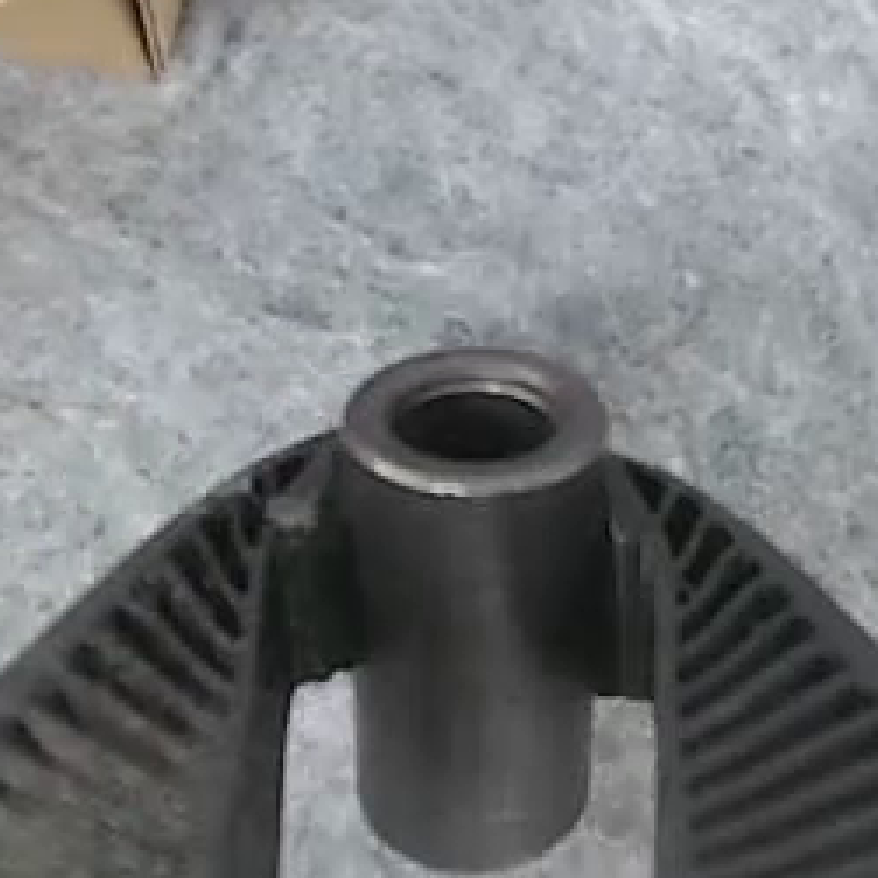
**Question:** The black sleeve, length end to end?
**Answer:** about 40 mm

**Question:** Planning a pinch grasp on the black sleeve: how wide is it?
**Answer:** about 20 mm

